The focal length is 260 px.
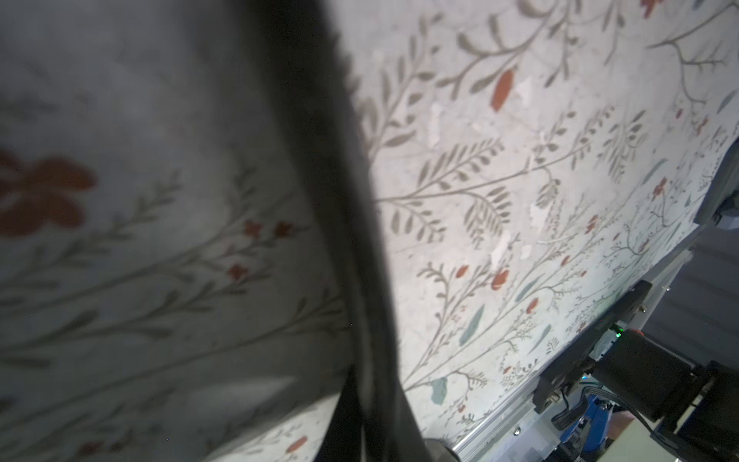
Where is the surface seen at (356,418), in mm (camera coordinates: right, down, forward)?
(-3, 47, 70)

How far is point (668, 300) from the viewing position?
482 mm

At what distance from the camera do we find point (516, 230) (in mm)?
112

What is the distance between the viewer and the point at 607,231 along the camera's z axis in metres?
0.175

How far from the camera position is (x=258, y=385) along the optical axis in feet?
0.242

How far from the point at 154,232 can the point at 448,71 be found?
7.2 cm

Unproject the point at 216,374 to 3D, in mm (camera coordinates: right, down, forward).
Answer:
(-39, 34, 65)

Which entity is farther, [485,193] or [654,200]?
[654,200]

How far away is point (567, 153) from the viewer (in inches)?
4.24

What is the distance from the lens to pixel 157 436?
6.4 cm

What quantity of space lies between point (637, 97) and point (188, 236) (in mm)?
183

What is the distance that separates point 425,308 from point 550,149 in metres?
0.076

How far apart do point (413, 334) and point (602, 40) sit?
120 mm

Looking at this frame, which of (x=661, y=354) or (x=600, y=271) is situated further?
(x=661, y=354)

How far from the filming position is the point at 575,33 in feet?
0.268

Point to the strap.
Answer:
[344, 200]

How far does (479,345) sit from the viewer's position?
142 millimetres

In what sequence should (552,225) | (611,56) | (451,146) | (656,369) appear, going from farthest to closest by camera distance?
(656,369) > (552,225) > (611,56) > (451,146)
